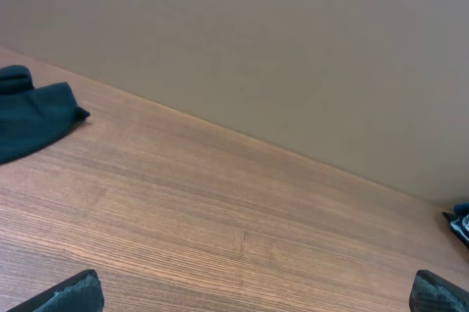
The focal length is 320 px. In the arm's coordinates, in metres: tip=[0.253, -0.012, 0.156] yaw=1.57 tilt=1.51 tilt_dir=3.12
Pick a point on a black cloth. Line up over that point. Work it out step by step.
Black cloth: at (8, 118)
Where the gripper would land: below the picture
Gap right in the picture ≈ -0.248 m
Gap up in the picture ≈ 0.279 m
Picture right, in the arm's axes = (cos(yaw), sin(yaw)) = (cos(1.57), sin(1.57)) = (0.001, 1.000)
Picture up, in the arm's axes = (-sin(yaw), cos(yaw)) = (-1.000, 0.001)
Move = gap right · picture right + gap up · picture up = -0.248 · (0.001, 1.000) + 0.279 · (-1.000, 0.001) = (-0.279, -0.248) m
New position = tip + move = (0.253, -0.012) + (-0.279, -0.248) = (-0.026, -0.260) m
Length of the move = √((-0.279)² + (-0.248)²) = 0.373 m
Lined up before the move (within 0.02 m)? 0.373 ≥ 0.02, so no
